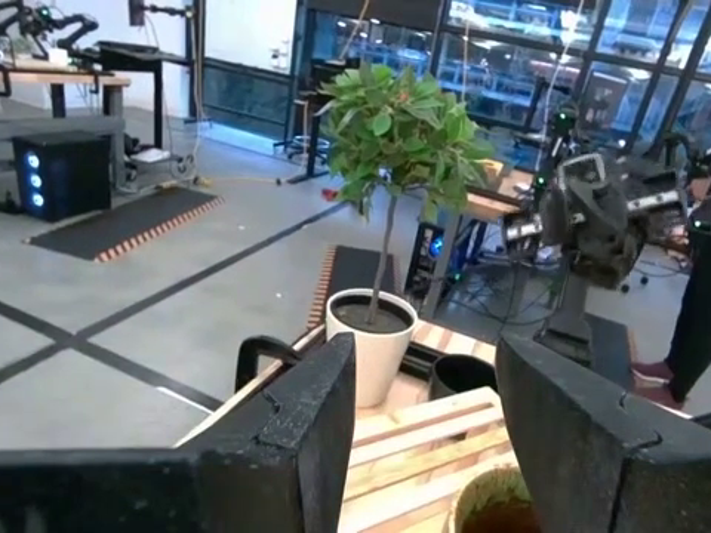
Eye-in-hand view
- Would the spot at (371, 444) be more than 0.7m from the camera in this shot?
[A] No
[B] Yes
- A
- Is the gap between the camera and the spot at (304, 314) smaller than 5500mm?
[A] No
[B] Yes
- B
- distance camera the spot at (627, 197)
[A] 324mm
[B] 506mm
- B
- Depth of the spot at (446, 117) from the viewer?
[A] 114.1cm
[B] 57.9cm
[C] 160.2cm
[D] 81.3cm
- B
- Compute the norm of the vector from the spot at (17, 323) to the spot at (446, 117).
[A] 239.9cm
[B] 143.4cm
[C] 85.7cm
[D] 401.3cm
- A
